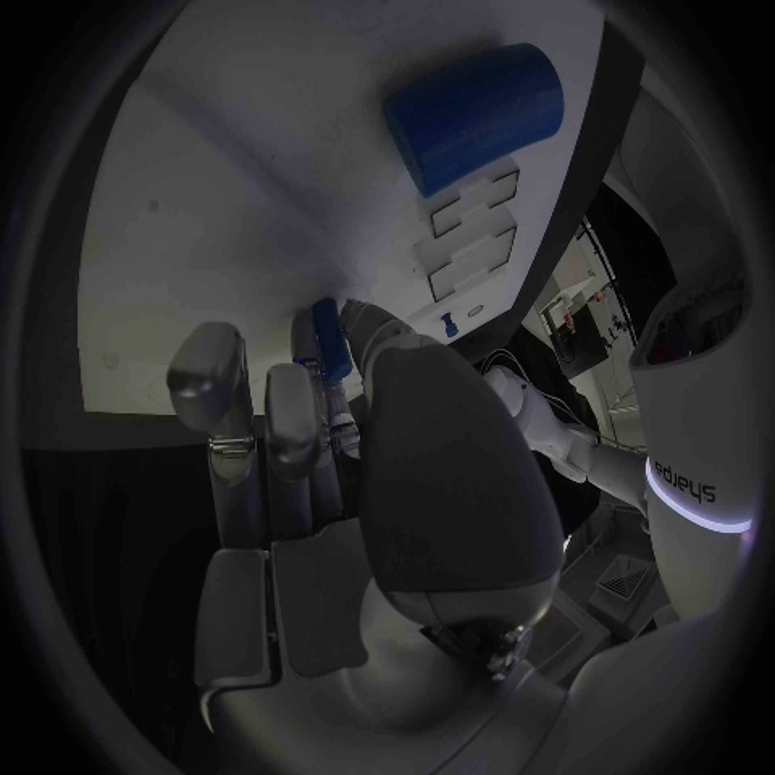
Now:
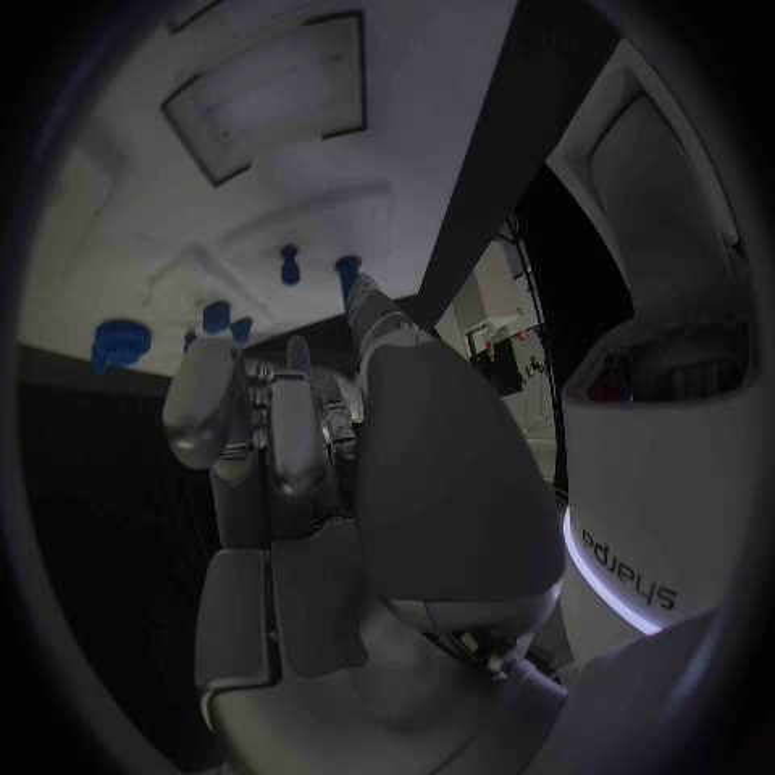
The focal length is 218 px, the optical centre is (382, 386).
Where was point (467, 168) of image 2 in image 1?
[545, 232]
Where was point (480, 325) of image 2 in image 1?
[555, 299]
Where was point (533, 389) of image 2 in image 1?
[620, 352]
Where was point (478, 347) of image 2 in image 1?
[557, 323]
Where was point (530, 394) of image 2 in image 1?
[618, 358]
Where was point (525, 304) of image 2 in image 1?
[595, 264]
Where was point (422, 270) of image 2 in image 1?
[517, 291]
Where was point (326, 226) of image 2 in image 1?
[470, 293]
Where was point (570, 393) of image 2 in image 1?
[634, 361]
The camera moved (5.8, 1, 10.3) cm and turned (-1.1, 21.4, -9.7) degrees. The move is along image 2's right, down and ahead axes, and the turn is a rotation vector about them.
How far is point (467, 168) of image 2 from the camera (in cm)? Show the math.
Match in image 1: (545, 232)
Lens distortion: too large to triangulate
Estimated depth: about 11.0 cm
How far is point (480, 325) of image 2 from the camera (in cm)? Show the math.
Match in image 1: (555, 299)
Lens distortion: too large to triangulate
Estimated depth: about 139.1 cm
